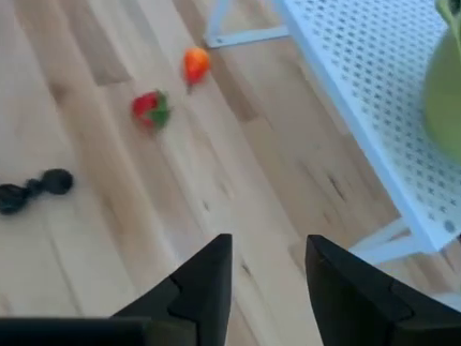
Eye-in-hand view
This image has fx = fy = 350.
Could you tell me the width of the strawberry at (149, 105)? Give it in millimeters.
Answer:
36 mm.
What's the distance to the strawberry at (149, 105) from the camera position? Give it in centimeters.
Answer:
33.8 cm.
